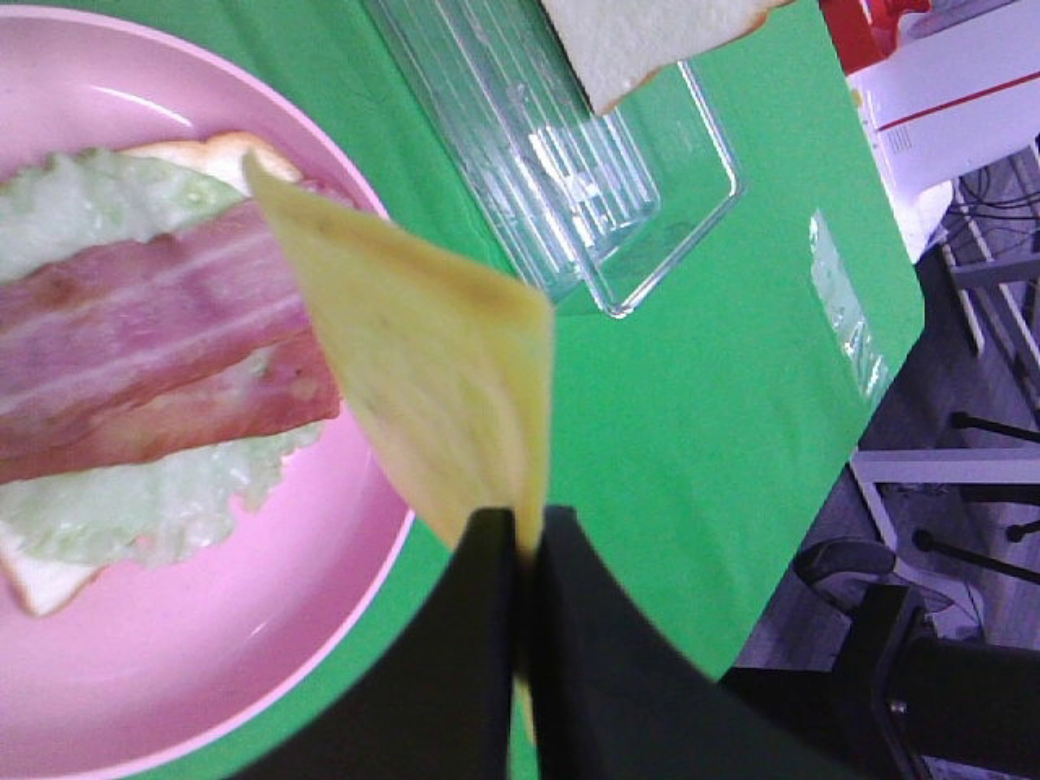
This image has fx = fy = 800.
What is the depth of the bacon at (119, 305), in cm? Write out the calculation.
Actual size ≈ 4.4 cm
Edges: (93, 247), (159, 393)
Size in the image = √((159 − 93)² + (393 − 247)²) = 160 px
Depth = focal length × actual size ÷ size in the image = 800 × 4.4 ÷ 160 = 22.0 cm
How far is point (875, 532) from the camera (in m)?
1.994
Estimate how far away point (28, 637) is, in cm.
21.9
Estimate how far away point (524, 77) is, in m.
0.383
